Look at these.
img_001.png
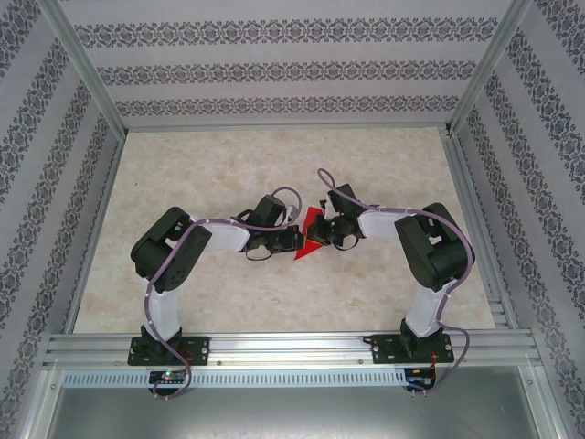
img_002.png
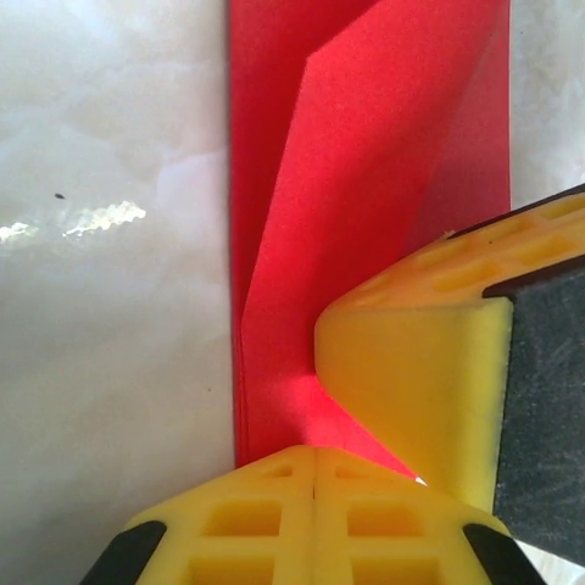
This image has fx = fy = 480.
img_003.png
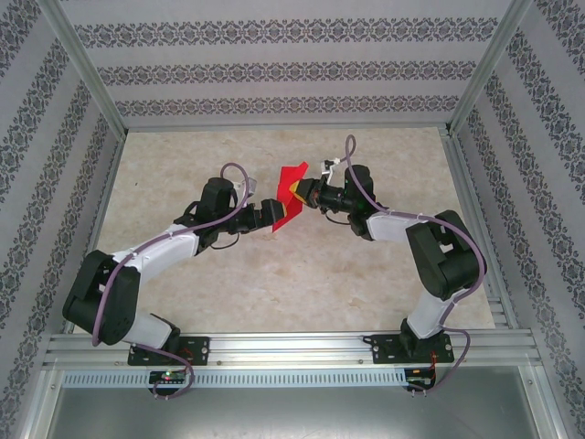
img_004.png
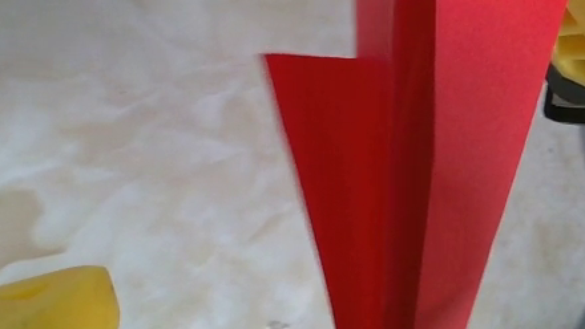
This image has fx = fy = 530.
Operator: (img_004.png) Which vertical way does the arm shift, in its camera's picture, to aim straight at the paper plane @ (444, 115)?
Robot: up
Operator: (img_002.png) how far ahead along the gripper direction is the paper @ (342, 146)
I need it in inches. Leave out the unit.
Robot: 1
